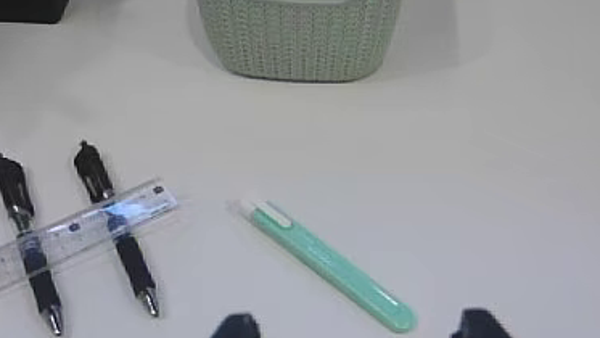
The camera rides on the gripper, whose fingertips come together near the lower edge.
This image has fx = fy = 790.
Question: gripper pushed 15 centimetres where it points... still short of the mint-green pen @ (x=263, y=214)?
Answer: yes

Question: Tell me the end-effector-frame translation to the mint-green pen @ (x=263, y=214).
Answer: 47 millimetres left, then 144 millimetres down, then 314 millimetres forward

